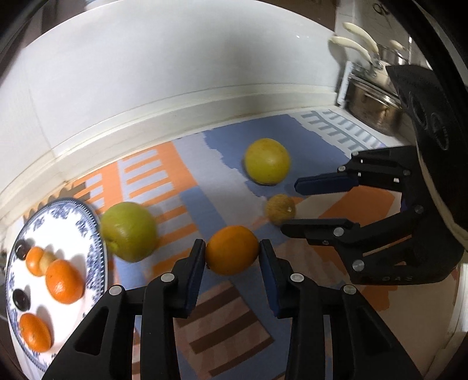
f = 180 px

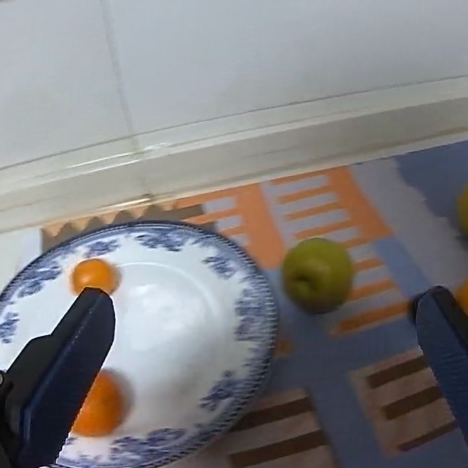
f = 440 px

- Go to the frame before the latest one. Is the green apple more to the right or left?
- left
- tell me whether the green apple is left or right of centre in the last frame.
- right
